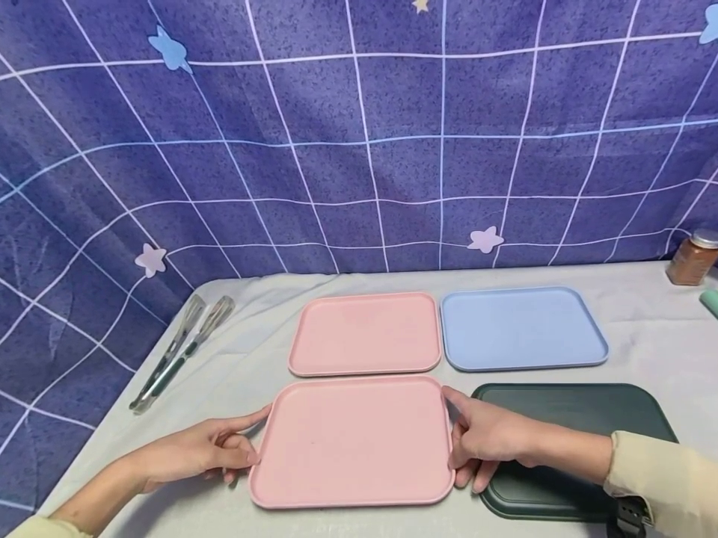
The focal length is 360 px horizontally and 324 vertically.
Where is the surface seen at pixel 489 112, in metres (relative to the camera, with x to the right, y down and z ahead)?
(0.164, -0.220, 0.434)

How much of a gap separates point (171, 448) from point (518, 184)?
573 millimetres

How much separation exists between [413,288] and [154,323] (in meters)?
0.47

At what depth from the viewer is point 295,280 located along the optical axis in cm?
73.1

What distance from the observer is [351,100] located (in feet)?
1.49

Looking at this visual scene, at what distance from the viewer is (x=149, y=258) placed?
68.6 centimetres

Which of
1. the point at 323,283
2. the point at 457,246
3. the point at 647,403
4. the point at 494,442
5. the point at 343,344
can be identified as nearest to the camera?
the point at 494,442

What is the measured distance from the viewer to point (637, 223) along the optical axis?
0.55m

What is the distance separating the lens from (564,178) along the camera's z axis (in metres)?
0.49

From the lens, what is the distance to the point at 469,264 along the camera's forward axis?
67.6 centimetres

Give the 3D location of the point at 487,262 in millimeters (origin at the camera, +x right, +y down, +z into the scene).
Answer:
(246, -14, 658)

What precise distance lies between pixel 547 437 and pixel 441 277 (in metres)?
0.40

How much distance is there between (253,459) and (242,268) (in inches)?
16.48

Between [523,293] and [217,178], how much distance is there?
54.6 cm

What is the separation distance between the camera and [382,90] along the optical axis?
0.45m

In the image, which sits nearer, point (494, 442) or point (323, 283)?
point (494, 442)

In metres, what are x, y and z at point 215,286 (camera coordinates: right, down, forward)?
(-0.293, 0.040, 0.778)

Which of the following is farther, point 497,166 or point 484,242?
point 484,242

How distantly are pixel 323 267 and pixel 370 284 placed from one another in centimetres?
10.7

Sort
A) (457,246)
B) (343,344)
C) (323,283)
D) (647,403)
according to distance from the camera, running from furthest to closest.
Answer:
(323,283), (457,246), (343,344), (647,403)

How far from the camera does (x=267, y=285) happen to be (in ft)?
2.42

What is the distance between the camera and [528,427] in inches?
12.88

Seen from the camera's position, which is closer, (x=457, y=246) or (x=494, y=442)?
(x=494, y=442)
